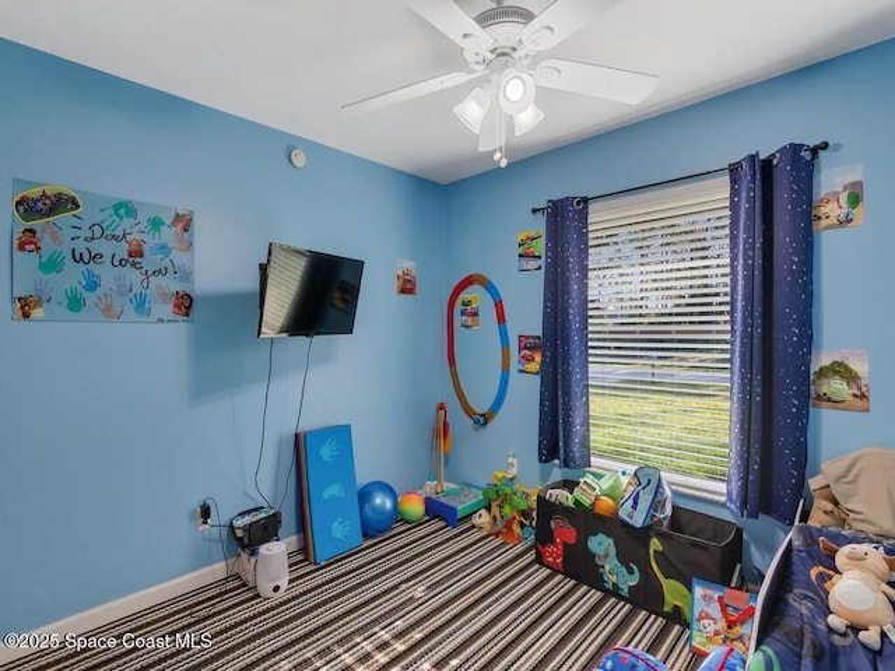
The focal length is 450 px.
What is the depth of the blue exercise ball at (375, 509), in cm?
294.3
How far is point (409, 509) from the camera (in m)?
3.166
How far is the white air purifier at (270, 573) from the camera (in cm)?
230.9
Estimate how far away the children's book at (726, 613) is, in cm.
188.8
